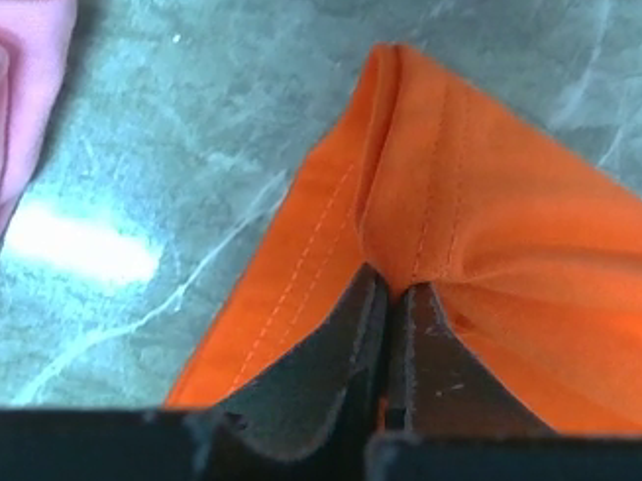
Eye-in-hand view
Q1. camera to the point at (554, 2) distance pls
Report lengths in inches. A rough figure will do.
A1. 8 inches

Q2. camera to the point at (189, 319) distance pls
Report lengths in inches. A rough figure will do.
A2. 9 inches

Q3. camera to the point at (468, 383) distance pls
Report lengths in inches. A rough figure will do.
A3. 3 inches

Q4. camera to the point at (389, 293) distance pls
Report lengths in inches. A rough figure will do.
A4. 5 inches

